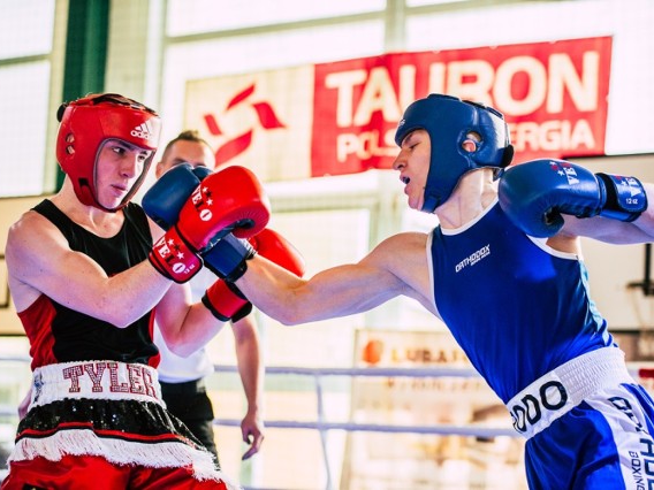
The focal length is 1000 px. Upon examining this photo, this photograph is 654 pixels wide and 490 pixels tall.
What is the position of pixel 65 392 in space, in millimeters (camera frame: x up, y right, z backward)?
(-313, -554, -2102)

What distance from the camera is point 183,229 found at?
2.12m

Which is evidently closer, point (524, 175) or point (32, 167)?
point (524, 175)

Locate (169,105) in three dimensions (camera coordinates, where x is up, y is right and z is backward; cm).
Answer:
(107, -120, -760)

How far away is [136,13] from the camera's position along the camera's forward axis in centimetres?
781

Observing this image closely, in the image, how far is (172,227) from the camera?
2160 mm

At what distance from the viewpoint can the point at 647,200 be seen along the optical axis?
6.79 ft

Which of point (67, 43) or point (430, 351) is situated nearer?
point (430, 351)

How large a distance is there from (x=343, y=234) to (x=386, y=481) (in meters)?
1.84

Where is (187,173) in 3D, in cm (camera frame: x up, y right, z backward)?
(17, -33, -234)

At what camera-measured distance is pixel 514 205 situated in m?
2.02

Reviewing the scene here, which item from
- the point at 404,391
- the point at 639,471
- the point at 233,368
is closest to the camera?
the point at 639,471

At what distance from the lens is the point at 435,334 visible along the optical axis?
5927mm

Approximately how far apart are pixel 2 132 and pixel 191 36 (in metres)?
1.67

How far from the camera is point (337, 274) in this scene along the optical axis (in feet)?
8.24

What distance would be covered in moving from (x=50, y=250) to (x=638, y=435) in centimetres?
127

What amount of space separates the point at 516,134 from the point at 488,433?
3.12 metres

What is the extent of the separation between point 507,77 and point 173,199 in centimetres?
435

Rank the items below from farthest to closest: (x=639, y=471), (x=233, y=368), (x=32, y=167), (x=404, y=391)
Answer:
(x=32, y=167), (x=404, y=391), (x=233, y=368), (x=639, y=471)

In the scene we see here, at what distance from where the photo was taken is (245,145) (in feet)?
22.8

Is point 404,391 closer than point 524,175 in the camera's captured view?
No

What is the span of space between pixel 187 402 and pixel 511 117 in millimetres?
3669

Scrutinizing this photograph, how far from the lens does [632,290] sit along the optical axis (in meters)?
5.70
